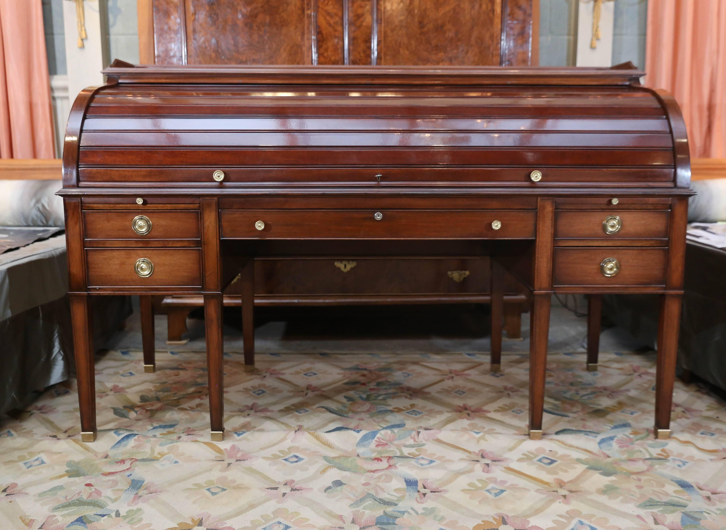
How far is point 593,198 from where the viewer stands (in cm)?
165

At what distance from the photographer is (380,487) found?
4.94 ft

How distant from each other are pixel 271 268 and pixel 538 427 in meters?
1.36

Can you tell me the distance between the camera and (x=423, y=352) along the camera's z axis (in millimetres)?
2623

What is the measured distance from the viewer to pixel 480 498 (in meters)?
1.45

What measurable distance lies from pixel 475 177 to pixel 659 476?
39.1 inches

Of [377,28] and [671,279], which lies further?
[377,28]

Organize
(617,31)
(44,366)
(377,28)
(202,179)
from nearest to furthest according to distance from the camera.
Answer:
(202,179), (44,366), (377,28), (617,31)

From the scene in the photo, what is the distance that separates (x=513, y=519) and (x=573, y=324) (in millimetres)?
1856

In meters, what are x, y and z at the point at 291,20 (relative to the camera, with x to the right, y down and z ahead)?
(-0.32, -1.08, 2.46)

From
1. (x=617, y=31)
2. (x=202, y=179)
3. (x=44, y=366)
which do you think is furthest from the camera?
(x=617, y=31)

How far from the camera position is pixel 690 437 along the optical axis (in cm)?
179

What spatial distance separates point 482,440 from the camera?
5.82 feet

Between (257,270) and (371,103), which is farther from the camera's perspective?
(257,270)

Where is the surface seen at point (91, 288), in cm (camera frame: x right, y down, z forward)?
(-81, 7, 166)

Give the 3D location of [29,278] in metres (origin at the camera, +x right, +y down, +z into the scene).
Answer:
(-1.18, 0.05, 1.97)

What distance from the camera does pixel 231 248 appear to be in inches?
73.7

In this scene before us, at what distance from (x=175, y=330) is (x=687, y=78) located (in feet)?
9.69

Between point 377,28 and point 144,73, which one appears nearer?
point 144,73

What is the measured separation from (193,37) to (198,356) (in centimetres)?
144

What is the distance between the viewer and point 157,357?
2.56 m

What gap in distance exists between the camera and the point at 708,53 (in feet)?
9.61

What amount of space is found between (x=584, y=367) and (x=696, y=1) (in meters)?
2.08
